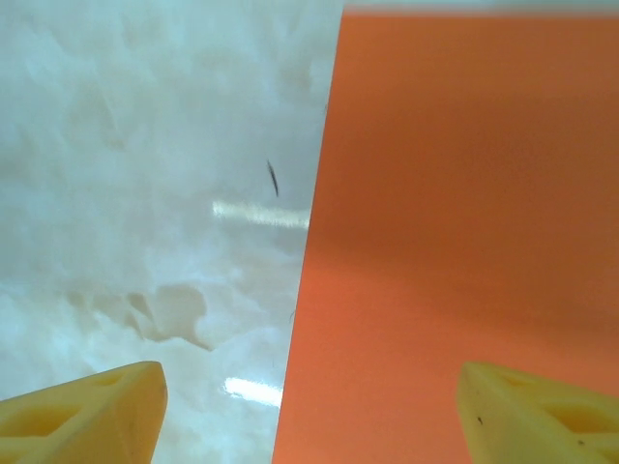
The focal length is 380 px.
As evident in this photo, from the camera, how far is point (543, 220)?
0.12 metres

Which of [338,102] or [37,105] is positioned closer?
[338,102]

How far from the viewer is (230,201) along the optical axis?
0.494 feet

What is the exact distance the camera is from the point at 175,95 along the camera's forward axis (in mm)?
154

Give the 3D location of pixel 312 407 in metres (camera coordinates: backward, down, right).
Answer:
(-0.147, 0.067, 0.001)

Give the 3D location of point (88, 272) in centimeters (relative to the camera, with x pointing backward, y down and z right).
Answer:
(-17.5, 1.7, -10.3)

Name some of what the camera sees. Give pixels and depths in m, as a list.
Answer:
- sheet (464, 222): 0.124 m

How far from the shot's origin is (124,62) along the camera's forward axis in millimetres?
161

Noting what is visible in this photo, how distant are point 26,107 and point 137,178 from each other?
73 mm

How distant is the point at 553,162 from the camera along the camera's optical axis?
115mm

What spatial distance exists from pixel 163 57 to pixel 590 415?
0.18 m

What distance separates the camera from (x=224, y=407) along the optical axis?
159 millimetres

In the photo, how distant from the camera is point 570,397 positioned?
0.232 feet

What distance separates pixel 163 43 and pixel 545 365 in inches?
7.24

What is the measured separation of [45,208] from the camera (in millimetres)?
180

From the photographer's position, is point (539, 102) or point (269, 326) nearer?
point (539, 102)

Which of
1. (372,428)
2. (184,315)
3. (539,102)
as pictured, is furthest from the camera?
(184,315)

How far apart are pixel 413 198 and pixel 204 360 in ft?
0.35
